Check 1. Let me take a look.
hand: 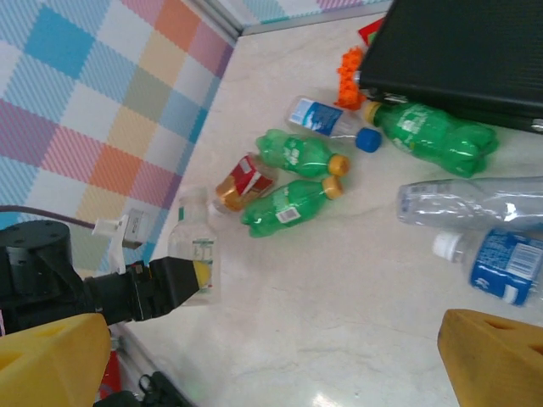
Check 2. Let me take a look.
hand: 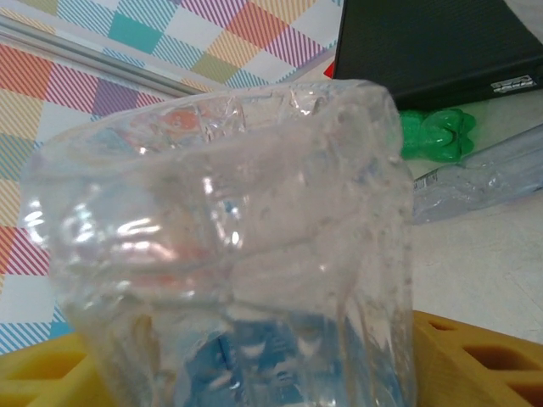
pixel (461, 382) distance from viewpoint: 61 millimetres
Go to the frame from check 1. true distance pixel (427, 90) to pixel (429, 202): 132 millimetres
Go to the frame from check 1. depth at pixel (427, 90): 383 millimetres
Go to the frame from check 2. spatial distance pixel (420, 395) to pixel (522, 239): 318 millimetres
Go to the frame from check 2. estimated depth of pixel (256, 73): 752 millimetres
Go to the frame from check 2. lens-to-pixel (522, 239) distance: 317 millimetres
